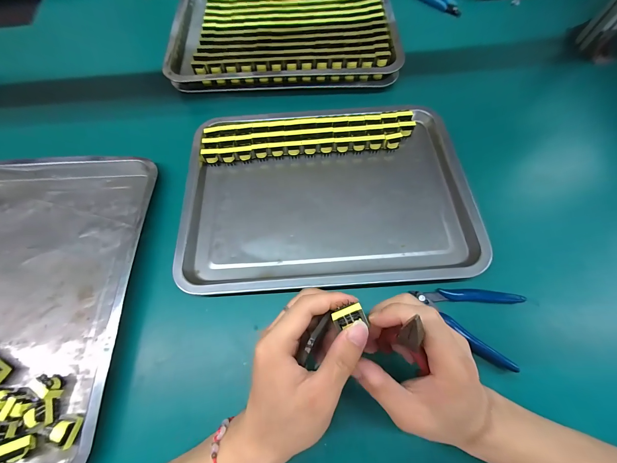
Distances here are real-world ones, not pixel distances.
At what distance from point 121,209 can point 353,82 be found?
1.385 ft

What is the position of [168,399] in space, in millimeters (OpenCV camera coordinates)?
(-145, 175, 275)

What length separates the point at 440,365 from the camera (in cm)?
18.5

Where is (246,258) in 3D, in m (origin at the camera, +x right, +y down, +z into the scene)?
(-0.079, 0.034, 0.341)

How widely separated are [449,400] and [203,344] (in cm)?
25.0

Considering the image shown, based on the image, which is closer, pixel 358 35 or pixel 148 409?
pixel 148 409

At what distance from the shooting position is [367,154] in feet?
1.327

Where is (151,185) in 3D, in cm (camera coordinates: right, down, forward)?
(-21.5, -6.3, 36.1)

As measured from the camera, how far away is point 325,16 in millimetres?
466

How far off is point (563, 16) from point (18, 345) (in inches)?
38.27

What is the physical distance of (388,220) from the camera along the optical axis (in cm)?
34.4

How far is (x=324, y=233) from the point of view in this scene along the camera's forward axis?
344 mm

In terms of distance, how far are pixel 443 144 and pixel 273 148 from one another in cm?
25.0

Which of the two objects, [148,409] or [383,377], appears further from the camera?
[148,409]

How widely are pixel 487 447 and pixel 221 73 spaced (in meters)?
0.556

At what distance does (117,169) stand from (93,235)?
11.6 cm

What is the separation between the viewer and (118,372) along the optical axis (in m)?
0.277

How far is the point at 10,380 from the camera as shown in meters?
0.287

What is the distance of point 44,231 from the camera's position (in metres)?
0.371

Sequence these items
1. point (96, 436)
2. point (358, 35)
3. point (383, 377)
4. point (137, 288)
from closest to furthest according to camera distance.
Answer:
point (383, 377) → point (96, 436) → point (137, 288) → point (358, 35)

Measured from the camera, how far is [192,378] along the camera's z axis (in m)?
0.285

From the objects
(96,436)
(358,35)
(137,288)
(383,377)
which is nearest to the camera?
(383,377)

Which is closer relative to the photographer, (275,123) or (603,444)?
(603,444)
